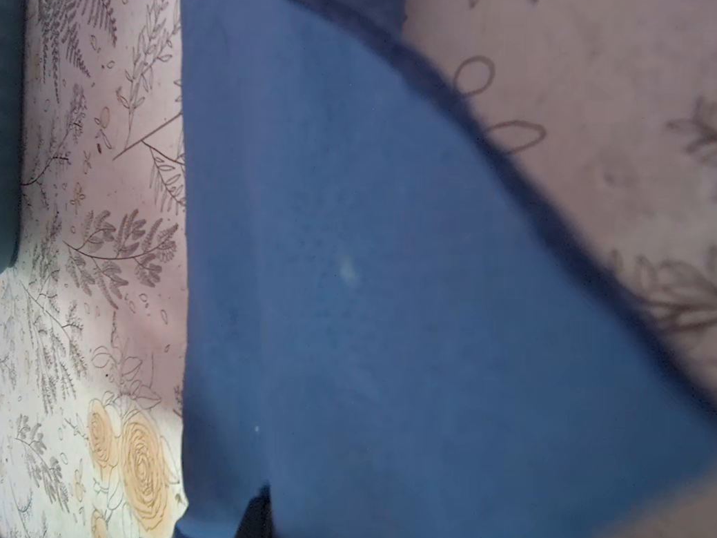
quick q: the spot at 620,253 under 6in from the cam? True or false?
true
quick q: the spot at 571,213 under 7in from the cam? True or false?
true
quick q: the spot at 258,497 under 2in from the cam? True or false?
false
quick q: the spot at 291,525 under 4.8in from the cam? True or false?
true
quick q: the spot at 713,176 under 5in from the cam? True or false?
true
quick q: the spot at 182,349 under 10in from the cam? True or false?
true
